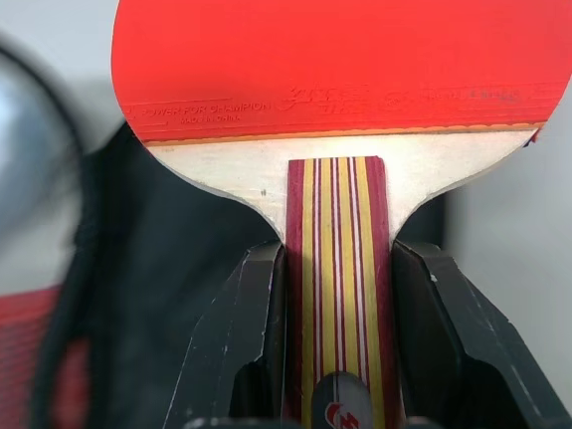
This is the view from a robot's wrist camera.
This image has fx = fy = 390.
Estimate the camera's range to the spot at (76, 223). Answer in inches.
7.6 in
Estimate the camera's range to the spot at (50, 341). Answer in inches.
6.5 in
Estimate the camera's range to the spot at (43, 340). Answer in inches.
6.5 in
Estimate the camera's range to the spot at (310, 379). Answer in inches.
3.2 in
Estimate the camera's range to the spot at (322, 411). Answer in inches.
3.0 in
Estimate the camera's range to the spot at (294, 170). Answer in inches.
4.1 in
